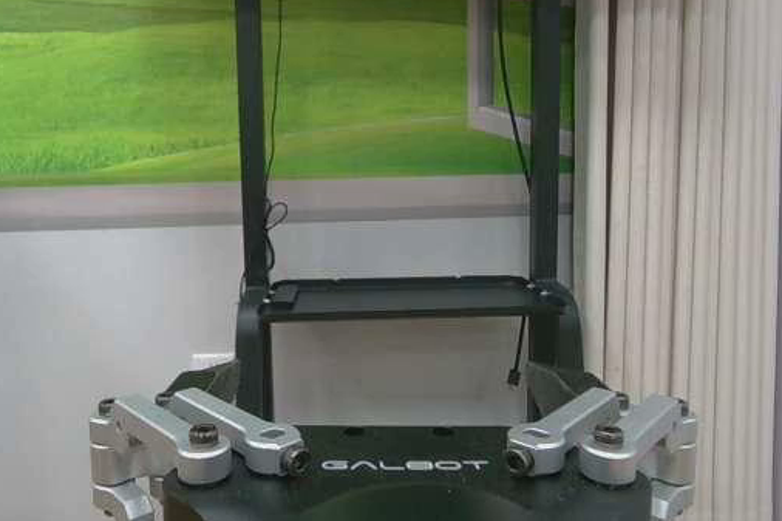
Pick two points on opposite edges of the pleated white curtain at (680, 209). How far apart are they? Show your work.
Actual size ≈ 36.0 cm
Edges: (581, 207), (778, 212)
Apparent size = √((778 - 581)² + (212 - 207)²) = 197 px
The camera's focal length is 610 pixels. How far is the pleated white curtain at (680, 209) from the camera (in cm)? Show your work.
Distance from the camera = focal length × actual size / apparent size = 610 × 36.0 / 197 = 111.5 cm
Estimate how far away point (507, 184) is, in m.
1.203
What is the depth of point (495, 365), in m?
1.247
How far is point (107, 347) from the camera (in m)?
1.190
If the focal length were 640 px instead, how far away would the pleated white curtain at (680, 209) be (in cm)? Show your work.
Distance from the camera = focal length × actual size / apparent size = 640 × 36.0 / 197 = 117.0 cm
